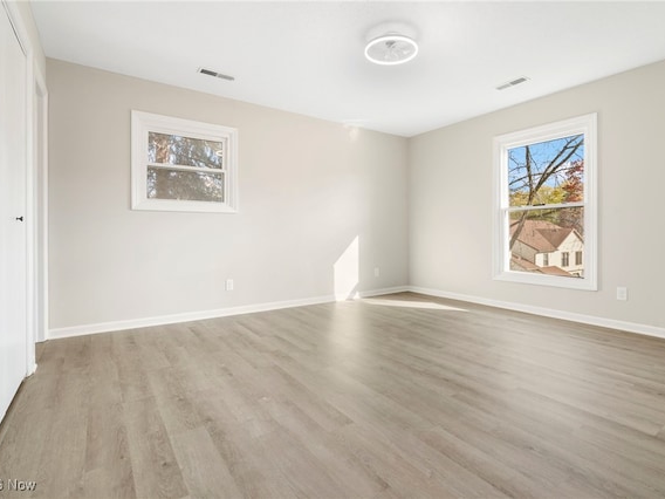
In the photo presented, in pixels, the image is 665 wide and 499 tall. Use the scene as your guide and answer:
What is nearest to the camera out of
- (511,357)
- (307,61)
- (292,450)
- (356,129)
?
(292,450)

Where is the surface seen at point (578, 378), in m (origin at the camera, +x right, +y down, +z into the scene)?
(1.61, 0.85, 2.33)

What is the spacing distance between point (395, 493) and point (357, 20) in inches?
118

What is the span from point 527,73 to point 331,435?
3.77 meters

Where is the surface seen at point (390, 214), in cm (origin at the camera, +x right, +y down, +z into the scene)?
(95, -56, 590)

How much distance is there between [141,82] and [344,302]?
11.5ft

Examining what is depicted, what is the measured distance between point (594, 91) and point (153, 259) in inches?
194

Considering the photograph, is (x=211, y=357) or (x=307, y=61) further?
(x=307, y=61)

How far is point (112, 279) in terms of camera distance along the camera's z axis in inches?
145

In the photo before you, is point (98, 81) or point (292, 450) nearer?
point (292, 450)

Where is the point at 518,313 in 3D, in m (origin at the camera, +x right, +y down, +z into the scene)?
(2.24, 0.77, 4.32)

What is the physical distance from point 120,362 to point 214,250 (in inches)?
67.7

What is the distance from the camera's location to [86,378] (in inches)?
96.4

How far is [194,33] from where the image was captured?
298 cm

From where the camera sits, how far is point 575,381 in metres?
2.29

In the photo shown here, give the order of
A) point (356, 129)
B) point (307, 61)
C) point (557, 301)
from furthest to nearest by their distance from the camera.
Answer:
point (356, 129)
point (557, 301)
point (307, 61)

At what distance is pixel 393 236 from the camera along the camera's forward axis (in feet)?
19.5

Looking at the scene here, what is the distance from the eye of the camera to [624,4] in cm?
249

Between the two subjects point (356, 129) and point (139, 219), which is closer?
point (139, 219)

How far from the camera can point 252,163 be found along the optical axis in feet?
14.7

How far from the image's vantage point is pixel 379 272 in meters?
5.79

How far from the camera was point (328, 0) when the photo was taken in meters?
2.54

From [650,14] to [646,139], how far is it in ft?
4.04
